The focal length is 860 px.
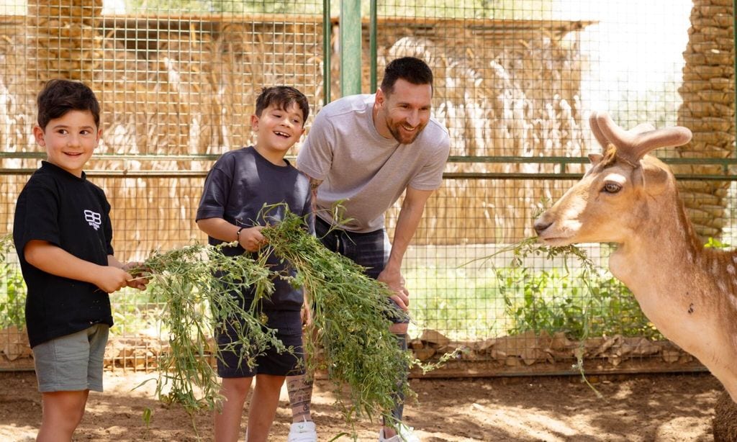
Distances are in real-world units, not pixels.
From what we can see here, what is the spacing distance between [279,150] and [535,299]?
4.05 metres

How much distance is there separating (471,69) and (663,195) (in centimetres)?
419

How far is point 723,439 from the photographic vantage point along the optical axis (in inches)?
199

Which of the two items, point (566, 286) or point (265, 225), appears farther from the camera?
point (566, 286)

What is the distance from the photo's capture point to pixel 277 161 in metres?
4.07

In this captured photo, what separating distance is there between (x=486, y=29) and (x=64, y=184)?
509 centimetres

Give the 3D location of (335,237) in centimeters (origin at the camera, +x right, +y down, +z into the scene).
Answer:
(-18, 9, 464)

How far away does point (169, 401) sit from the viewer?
10.7ft

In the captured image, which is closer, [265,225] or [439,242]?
[265,225]

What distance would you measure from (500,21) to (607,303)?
2637 mm

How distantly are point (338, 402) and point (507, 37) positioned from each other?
527 centimetres

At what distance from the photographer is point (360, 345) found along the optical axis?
3619 millimetres

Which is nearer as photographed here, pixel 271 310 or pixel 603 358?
pixel 271 310

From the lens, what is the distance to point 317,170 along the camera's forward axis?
14.5ft

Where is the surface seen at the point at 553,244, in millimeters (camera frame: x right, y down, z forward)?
(920, 116, 4281)

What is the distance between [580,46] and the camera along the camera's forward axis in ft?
27.0

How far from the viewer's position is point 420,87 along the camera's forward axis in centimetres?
428

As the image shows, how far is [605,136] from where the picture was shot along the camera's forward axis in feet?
14.6

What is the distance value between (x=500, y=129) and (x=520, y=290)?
1.55m

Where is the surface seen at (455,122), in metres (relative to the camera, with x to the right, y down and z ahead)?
(0.75, -0.85, 7.50)

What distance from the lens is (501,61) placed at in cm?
833

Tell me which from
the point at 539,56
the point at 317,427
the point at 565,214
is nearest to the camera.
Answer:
the point at 565,214

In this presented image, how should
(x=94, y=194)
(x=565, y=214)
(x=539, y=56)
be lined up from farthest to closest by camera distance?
(x=539, y=56), (x=565, y=214), (x=94, y=194)
